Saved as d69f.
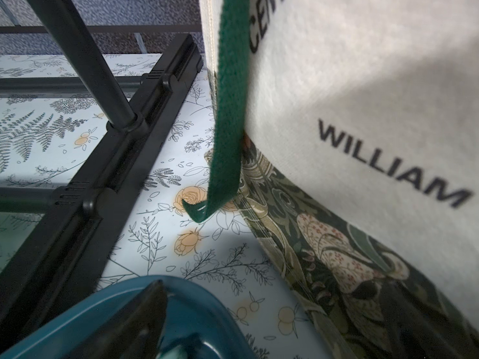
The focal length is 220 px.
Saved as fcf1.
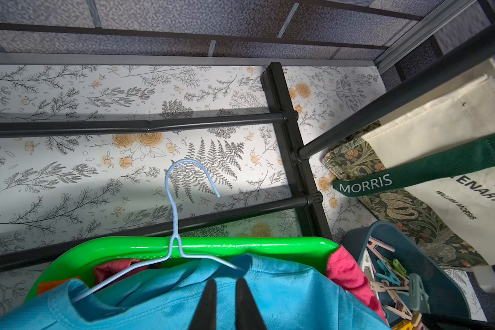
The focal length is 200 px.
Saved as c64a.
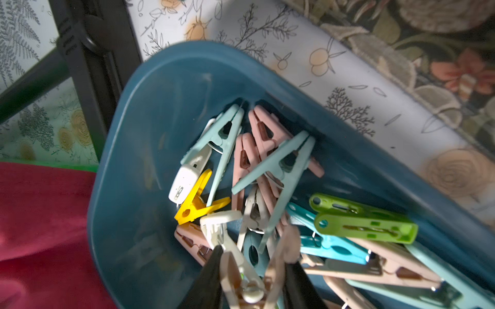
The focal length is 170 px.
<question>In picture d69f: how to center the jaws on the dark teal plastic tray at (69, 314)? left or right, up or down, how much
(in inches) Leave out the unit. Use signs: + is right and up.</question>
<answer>[-3.4, -0.2]</answer>
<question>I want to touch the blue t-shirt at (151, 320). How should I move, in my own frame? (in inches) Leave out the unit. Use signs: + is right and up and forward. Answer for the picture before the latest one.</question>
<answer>[-2.6, -4.3, 1.8]</answer>
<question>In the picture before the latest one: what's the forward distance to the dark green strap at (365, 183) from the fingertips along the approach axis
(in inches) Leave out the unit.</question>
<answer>10.5</answer>
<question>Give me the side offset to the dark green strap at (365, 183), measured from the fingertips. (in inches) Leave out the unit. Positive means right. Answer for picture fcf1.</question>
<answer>10.7</answer>
